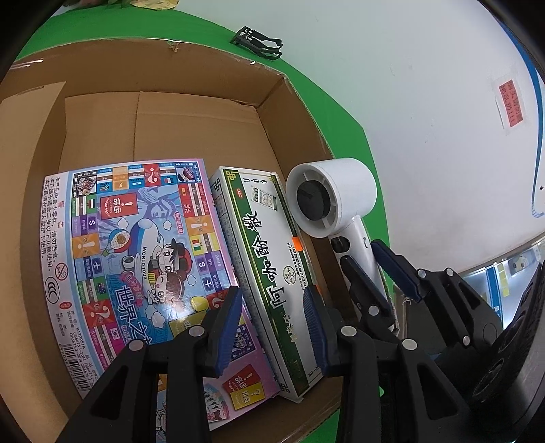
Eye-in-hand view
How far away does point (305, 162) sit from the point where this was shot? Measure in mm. About 214 mm.
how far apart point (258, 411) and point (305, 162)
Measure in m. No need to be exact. roughly 0.24 m
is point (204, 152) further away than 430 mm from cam Nope.
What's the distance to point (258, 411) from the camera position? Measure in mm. About 118 mm from the camera.
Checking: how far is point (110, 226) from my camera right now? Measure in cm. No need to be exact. Close to 9 cm.
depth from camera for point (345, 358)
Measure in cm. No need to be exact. Around 7 cm.
